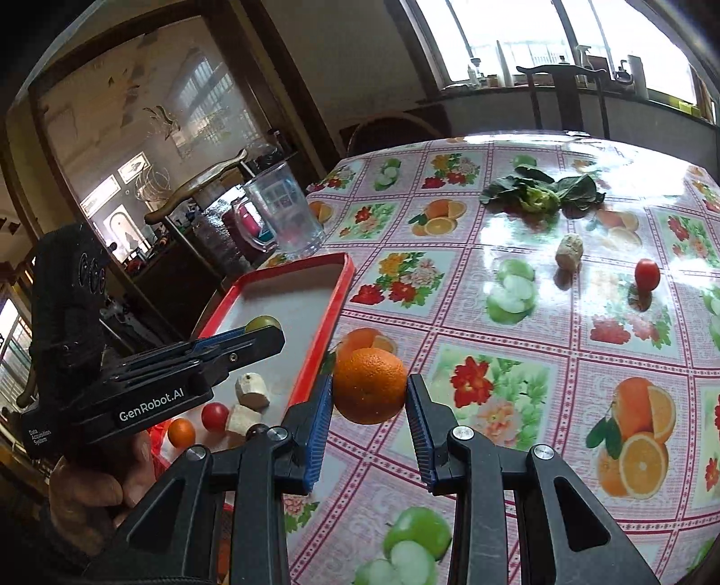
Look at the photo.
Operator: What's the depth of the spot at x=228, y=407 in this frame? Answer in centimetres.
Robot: 26.2 centimetres or so.
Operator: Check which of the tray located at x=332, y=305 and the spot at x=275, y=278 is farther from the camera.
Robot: The spot at x=275, y=278 is further.
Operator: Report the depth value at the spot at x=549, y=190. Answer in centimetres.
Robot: It's roughly 27.2 centimetres from the lens.
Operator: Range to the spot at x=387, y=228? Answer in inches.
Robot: The spot at x=387, y=228 sits about 15.7 inches away.
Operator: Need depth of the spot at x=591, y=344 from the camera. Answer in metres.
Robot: It's roughly 0.166 metres from the lens.
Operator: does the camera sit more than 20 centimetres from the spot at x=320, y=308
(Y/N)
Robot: Y
